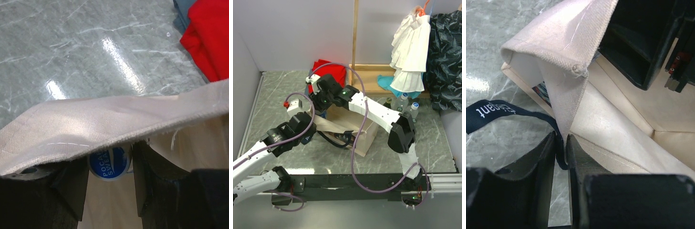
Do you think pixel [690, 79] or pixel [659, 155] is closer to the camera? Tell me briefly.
The nearer one is pixel [690, 79].

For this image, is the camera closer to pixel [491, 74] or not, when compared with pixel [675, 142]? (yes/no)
yes

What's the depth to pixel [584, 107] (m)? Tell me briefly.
Roughly 0.159m from the viewpoint.

